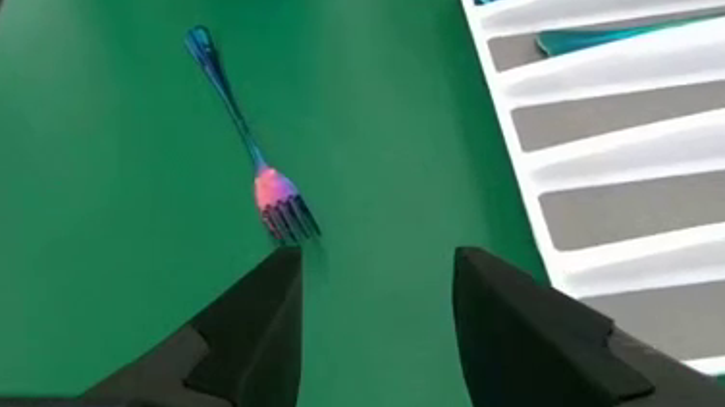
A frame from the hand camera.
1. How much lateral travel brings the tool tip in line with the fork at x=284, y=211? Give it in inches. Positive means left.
+1.2
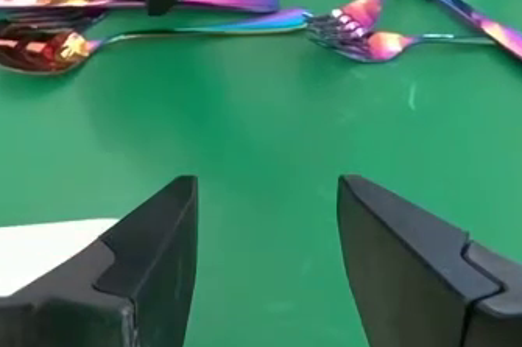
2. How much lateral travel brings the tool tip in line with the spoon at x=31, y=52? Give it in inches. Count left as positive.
+4.9
